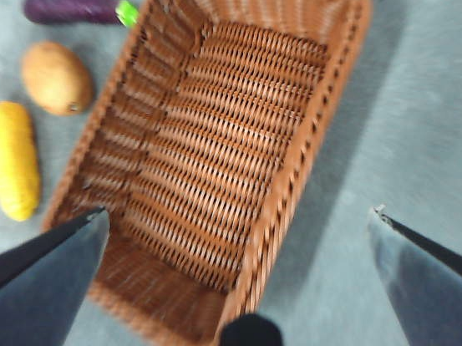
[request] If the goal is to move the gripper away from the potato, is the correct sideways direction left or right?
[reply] Right.
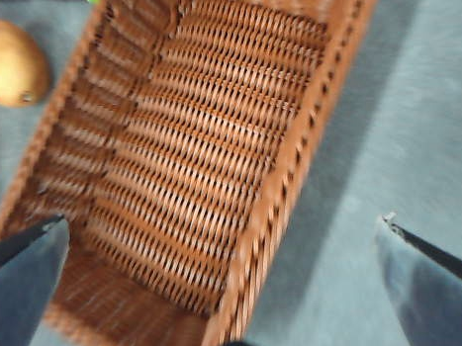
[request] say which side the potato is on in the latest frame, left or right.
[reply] Left.
